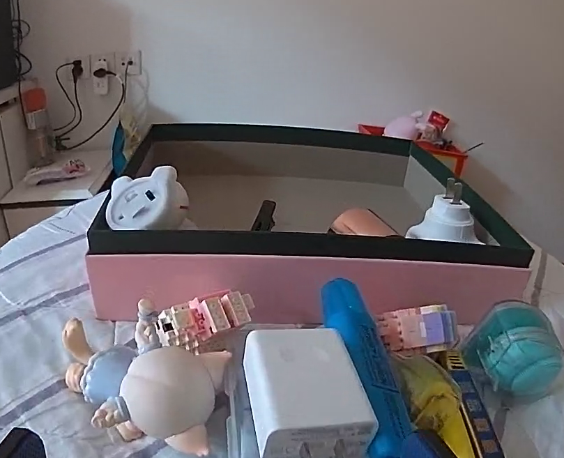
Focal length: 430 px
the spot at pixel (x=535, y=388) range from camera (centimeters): 20
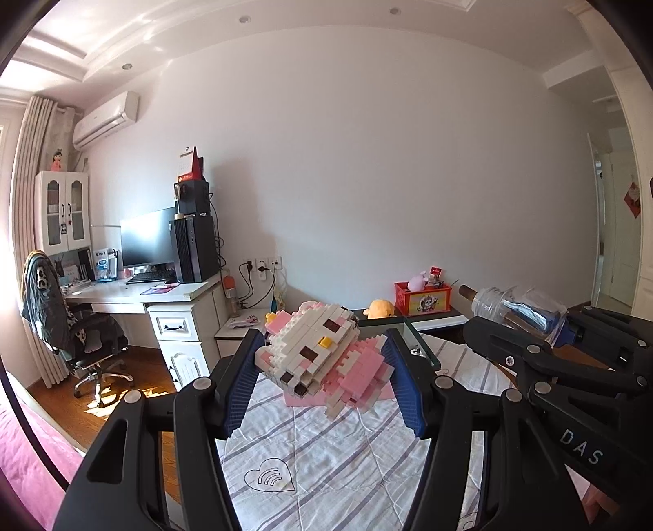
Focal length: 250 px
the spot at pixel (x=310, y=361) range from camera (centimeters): 9
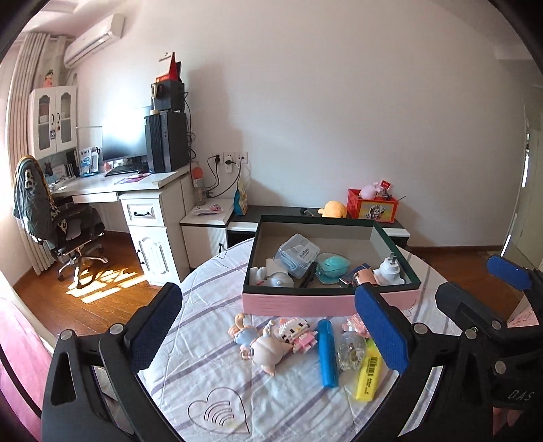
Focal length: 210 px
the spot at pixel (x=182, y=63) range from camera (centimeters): 110
